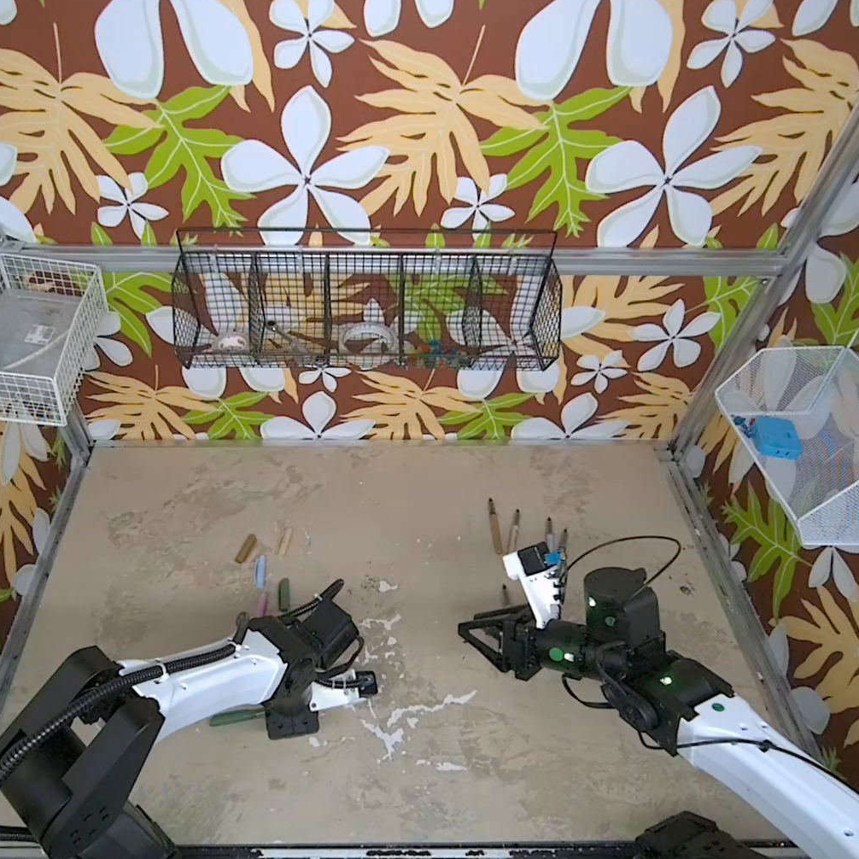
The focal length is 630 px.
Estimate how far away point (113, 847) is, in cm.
56.0
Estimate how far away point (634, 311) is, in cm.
104.1
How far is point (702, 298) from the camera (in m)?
1.020
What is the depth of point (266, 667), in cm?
60.4
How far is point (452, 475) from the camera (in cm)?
119.1
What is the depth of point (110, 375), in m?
1.137
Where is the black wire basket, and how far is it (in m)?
(367, 300), 1.008 m
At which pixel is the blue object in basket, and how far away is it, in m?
(774, 436), 0.871 m
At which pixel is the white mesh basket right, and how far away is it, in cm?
(844, 441), 84.8 cm
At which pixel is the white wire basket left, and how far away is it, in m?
(18, 336), 0.873 m
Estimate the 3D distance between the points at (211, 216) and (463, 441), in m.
0.630
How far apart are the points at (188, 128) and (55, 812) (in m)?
0.803
